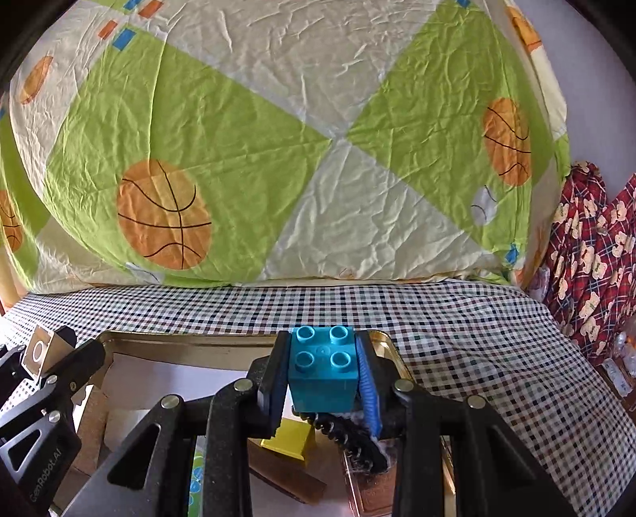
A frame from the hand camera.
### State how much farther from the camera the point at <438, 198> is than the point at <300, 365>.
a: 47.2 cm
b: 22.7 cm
b

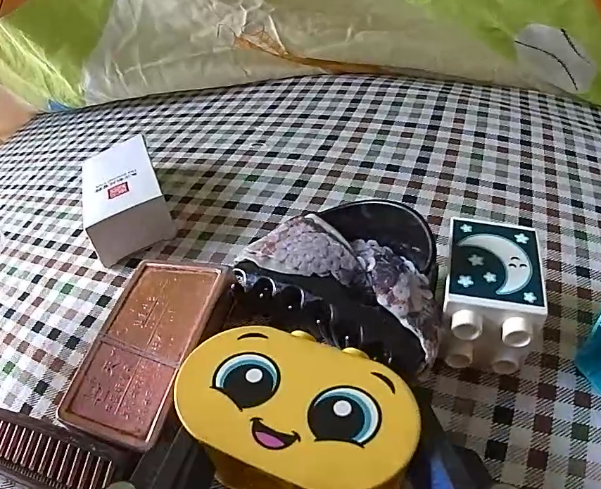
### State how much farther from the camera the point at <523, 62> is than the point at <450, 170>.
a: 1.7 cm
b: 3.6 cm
b

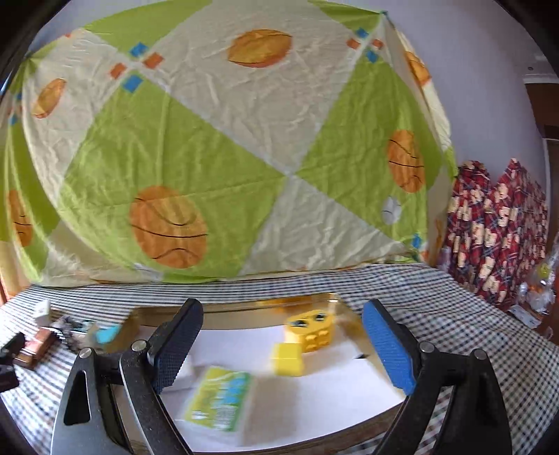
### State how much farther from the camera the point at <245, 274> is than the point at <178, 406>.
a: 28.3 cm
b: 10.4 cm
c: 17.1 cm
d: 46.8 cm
a

